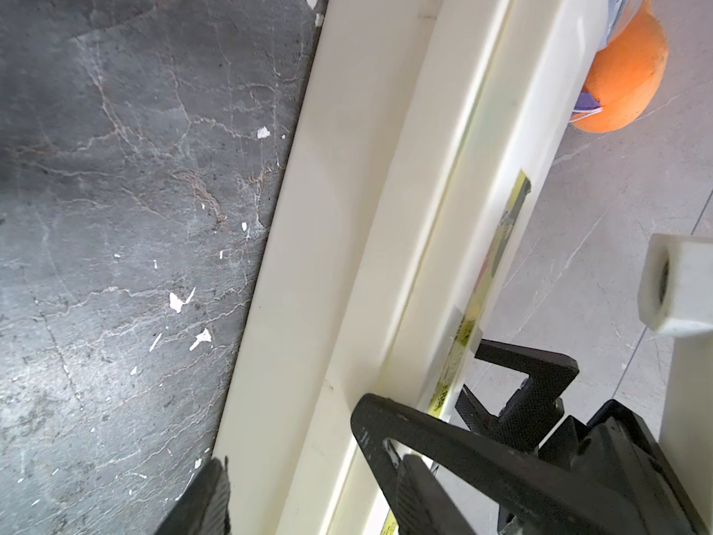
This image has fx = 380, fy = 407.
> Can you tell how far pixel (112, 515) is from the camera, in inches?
Approximately 6.0 inches
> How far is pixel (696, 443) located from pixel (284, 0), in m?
Approximately 0.199 meters
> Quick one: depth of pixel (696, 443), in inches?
Approximately 5.2 inches
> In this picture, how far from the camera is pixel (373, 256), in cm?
Approximately 13.6 centimeters
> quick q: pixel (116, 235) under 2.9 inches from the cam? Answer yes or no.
No
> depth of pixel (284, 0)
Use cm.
Approximately 14.2 centimeters
